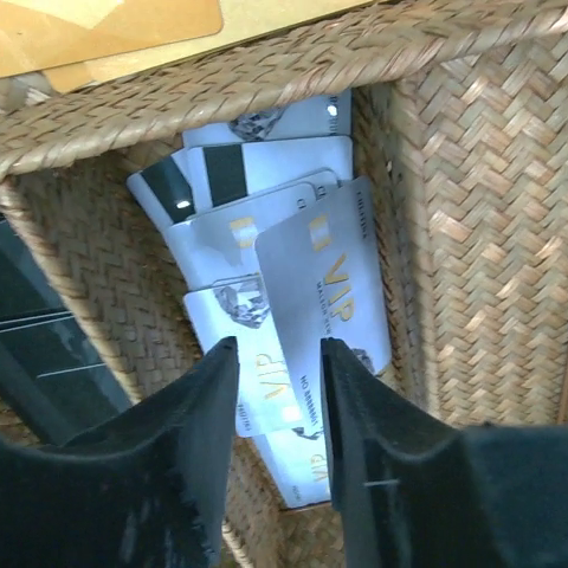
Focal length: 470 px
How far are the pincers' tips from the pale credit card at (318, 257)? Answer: I'd put it at 0.038 m.
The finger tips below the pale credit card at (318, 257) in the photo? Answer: Yes.
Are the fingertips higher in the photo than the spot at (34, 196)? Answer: No.
